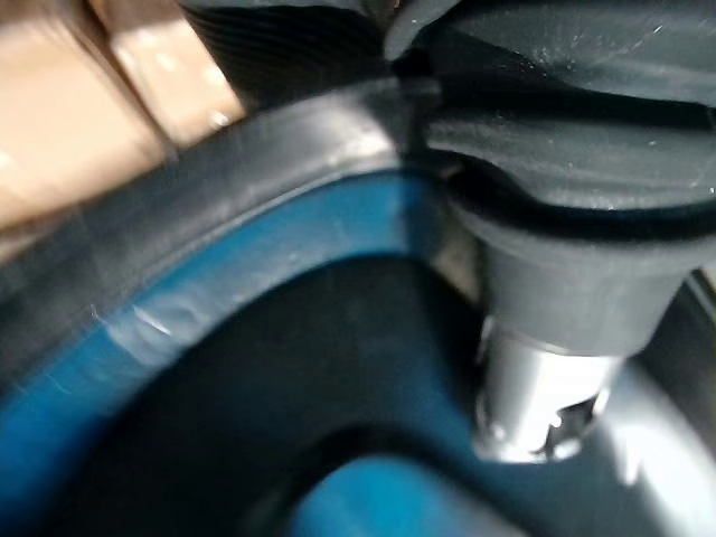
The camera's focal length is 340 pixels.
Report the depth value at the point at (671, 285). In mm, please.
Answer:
60 millimeters.
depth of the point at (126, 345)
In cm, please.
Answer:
8.2 centimeters.
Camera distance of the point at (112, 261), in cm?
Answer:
7.4 centimeters.
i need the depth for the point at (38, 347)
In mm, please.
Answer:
70 millimeters.
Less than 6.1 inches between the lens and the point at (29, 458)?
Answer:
Yes.
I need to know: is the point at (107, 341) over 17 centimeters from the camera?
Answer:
No.
